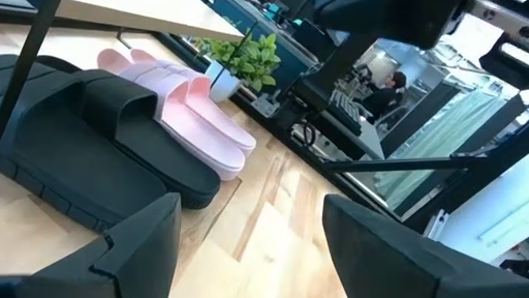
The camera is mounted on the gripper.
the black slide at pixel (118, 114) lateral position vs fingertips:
Left by 4.5 inches
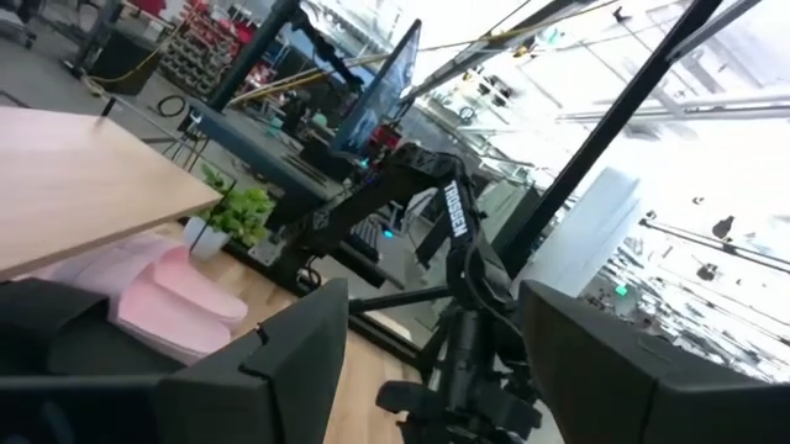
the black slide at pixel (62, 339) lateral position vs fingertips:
Left by 12.7 inches
